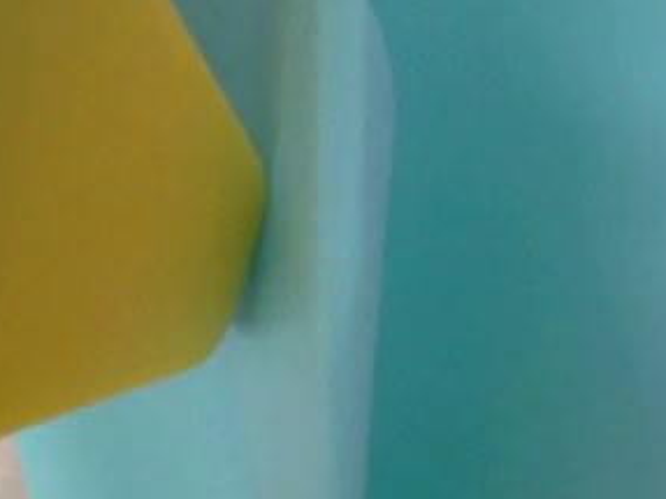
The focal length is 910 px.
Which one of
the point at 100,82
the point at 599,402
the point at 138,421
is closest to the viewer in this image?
the point at 100,82

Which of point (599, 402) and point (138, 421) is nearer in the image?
point (599, 402)

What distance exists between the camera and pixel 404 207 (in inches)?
3.64

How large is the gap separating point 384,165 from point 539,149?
0.62 inches

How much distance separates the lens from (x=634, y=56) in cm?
8.5

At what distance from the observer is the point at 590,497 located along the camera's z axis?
83mm

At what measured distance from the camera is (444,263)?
0.296 feet

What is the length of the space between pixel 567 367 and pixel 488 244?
0.046 ft

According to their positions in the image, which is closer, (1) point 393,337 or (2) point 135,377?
(2) point 135,377

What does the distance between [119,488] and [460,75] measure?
5.9cm

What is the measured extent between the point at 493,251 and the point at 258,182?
0.03 meters

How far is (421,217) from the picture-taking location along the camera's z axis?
92mm

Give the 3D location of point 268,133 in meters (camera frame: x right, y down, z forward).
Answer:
(-0.007, -0.012, 0.101)

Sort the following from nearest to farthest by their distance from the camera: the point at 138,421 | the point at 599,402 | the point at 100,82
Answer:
the point at 100,82, the point at 599,402, the point at 138,421

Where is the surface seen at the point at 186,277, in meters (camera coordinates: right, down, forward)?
(-0.010, 0.002, 0.063)

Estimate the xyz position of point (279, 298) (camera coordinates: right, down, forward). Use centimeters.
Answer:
(-0.6, 0.5, 9.7)

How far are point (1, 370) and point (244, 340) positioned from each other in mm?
52

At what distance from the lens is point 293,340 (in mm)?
96

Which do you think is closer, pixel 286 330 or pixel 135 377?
pixel 135 377

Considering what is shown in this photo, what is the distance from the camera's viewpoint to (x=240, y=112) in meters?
0.10

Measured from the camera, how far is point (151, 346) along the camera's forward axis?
0.06m

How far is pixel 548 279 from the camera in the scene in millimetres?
86
